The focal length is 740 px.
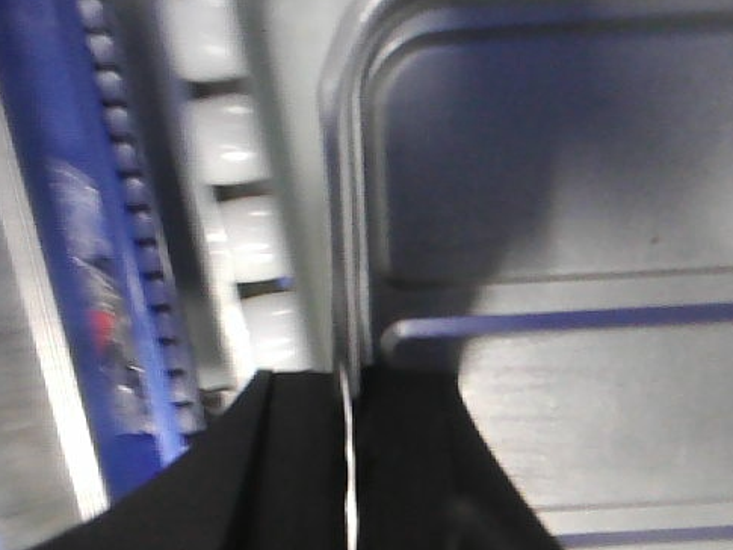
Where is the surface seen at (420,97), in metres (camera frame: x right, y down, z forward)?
(0.009, -0.028, 0.119)

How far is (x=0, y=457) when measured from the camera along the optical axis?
0.232m

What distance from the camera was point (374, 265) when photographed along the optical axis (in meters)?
0.131

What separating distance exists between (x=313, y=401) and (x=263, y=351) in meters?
0.080

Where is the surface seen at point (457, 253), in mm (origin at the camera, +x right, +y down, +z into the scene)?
(15, -4, 125)

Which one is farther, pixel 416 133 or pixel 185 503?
pixel 416 133

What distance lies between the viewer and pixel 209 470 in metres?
0.084

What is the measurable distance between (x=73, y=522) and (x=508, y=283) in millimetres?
173

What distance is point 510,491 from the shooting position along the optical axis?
87mm

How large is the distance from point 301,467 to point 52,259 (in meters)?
0.159

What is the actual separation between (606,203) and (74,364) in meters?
0.171

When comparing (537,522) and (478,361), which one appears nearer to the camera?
(537,522)

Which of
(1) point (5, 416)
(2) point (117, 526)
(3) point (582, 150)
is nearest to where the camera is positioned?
(2) point (117, 526)

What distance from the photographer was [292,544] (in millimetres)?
80

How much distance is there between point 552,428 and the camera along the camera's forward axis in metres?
0.142

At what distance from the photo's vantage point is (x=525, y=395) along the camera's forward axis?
0.139 metres

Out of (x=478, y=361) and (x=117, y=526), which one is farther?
(x=478, y=361)

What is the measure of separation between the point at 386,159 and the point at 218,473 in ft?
0.200

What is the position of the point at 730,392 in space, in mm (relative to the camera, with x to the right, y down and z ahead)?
(67, 21, 141)

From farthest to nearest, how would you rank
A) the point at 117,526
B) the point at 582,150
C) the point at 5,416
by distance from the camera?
the point at 5,416
the point at 582,150
the point at 117,526

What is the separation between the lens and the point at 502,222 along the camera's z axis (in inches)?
4.81

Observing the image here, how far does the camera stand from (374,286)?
0.431 ft

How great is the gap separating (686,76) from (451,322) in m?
0.054
